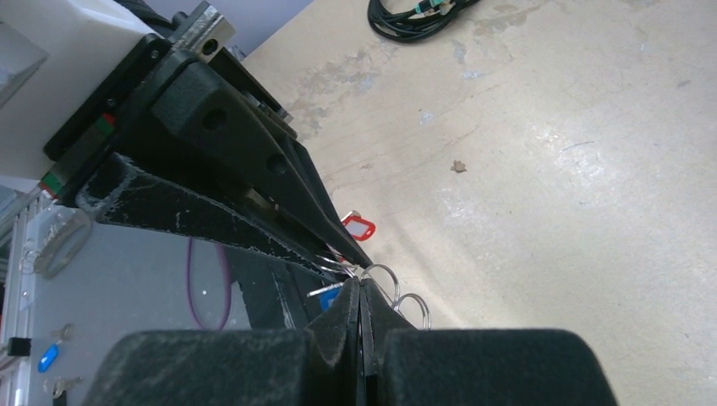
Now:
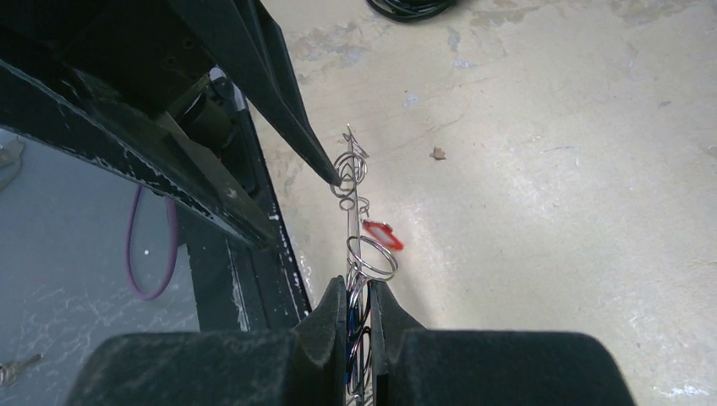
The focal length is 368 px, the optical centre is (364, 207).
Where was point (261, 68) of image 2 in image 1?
moved
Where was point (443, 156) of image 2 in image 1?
[463, 167]
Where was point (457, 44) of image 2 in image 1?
[464, 56]
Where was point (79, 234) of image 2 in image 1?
[146, 282]
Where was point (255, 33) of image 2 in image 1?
moved
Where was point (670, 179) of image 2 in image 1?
[700, 161]
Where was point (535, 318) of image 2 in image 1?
[575, 318]
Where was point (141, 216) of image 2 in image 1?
[196, 259]
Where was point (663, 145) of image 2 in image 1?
[687, 127]
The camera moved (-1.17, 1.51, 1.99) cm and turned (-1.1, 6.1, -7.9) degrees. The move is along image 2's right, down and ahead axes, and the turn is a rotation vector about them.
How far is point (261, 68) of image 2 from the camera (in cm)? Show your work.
In image 1: it moved, so can't triangulate
Depth ≈ 11.2 cm
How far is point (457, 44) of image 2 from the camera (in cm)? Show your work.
In image 1: (464, 56)
Lens distortion: small
Corrected for the turn = (464, 56) rotated by (1.1, -6.1, 7.9) degrees = (443, 64)
Shift in y = 64 - 44 = 20 px
Pixels from centre = 64 - 207 = -143 px
Depth = (focal length · move down - pixels from centre · move ahead) / shift = (368 · 1.51 - (-143) · 1.99) / 20 = (555.68 - (-284.57)) / 20 = 840.25 / 20 = 42.0 cm
